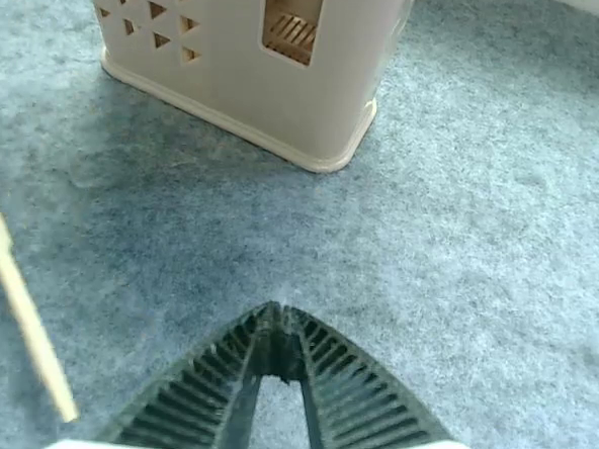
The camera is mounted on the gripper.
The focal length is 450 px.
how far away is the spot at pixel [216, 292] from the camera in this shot 18.7 centimetres
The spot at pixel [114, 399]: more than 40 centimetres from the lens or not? no
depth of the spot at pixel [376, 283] 20.2 centimetres
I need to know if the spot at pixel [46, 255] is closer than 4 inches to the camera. no
